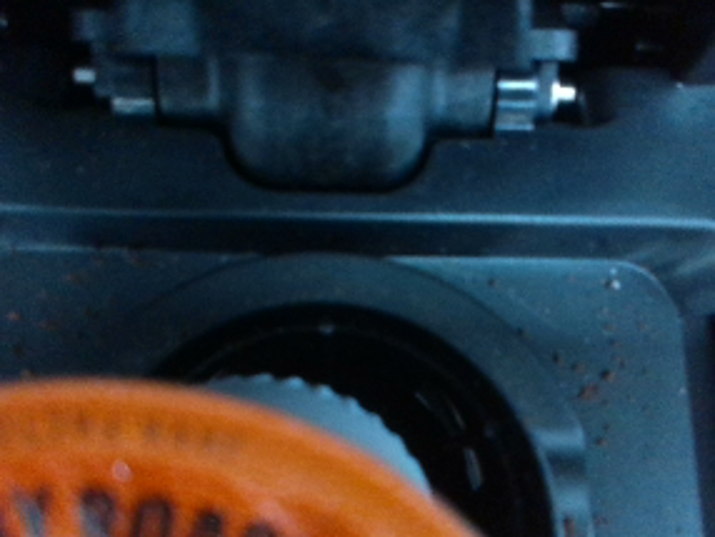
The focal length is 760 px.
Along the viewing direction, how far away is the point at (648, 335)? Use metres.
about 0.091 metres
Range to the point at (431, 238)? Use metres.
about 0.088 metres
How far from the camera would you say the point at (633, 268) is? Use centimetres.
about 9.3 centimetres
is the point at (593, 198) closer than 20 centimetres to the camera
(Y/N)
Y
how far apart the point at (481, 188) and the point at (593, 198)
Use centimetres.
about 1.3 centimetres
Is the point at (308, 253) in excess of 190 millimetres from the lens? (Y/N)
N
